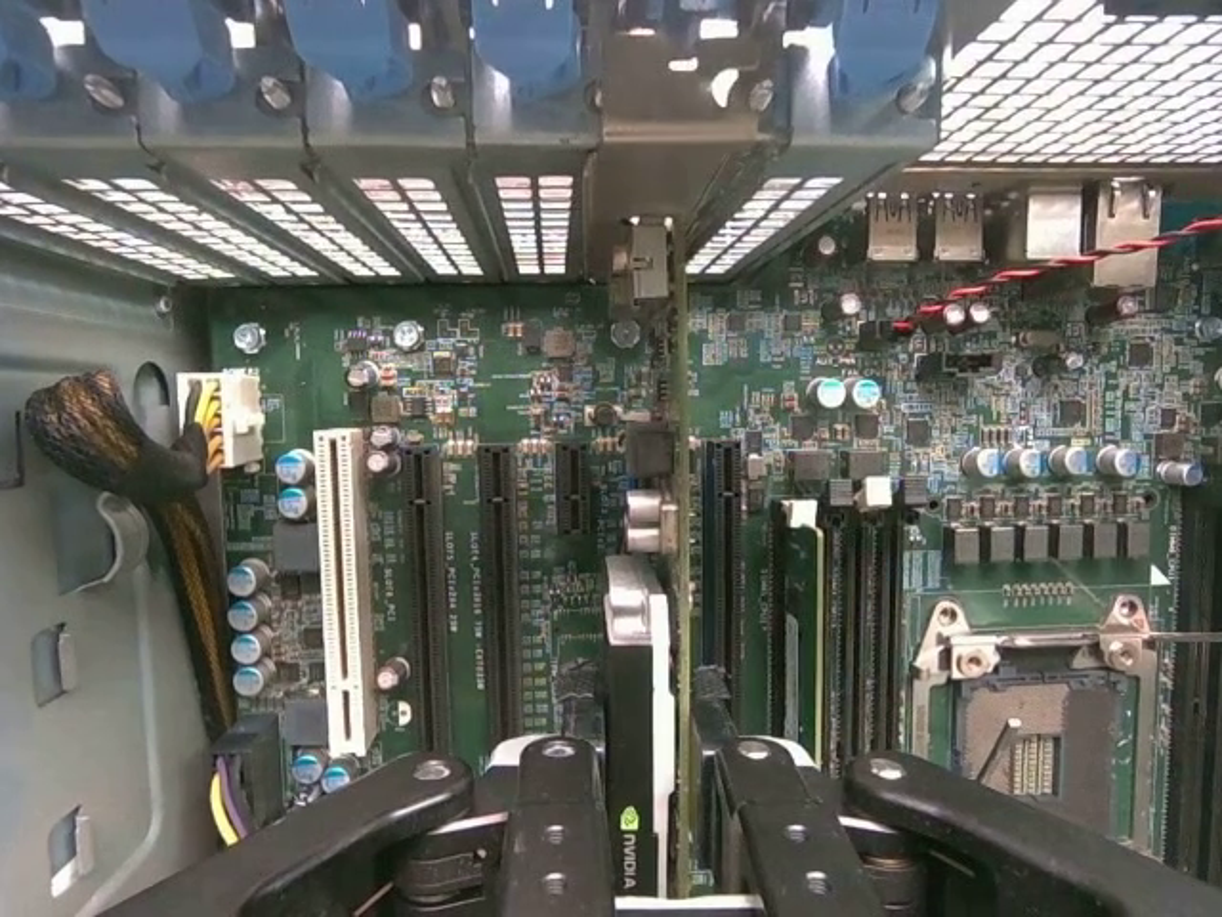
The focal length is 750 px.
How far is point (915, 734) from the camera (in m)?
0.220
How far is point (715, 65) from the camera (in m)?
0.094
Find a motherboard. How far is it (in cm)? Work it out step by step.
Position in the image: (974, 495)
Opposite edges: (222, 489), (1177, 547)
Span in pixels = sqrt((1177 - 222)**2 + (547 - 489)**2) = 957 px
Real span ~ 27.6 cm
Depth = focal length * real span / span in pixels = 750 * 27.6 / 957 = 21.6 cm
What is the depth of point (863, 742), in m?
0.217
